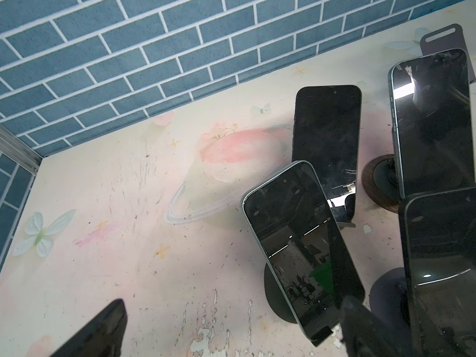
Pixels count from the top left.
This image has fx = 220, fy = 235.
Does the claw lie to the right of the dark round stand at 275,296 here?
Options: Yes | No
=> No
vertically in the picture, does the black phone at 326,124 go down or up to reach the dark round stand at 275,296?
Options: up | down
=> down
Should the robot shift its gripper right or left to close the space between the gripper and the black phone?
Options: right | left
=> right
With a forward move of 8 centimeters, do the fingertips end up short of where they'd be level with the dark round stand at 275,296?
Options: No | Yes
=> Yes
